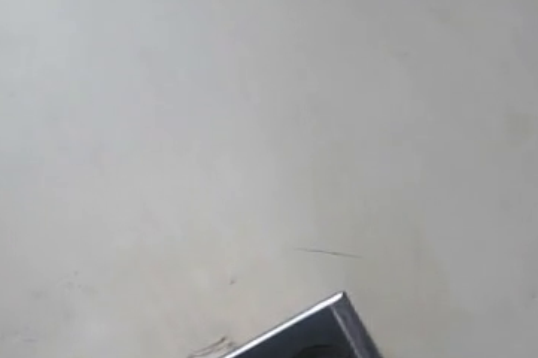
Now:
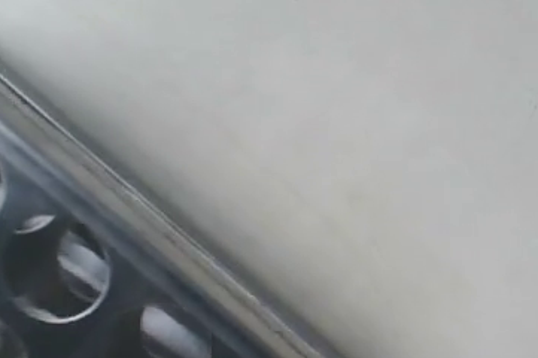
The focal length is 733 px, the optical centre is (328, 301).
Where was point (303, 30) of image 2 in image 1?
out of view
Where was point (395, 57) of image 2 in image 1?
out of view
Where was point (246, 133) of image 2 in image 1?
out of view
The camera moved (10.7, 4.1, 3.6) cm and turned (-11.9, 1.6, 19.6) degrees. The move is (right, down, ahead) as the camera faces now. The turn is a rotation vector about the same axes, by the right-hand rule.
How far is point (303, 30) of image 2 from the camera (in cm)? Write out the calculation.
Match in image 1: out of view, so can't triangulate
Depth by eye ≈ 23.1 cm
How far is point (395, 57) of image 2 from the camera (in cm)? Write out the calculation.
Match in image 1: out of view, so can't triangulate
Depth by eye ≈ 23.2 cm
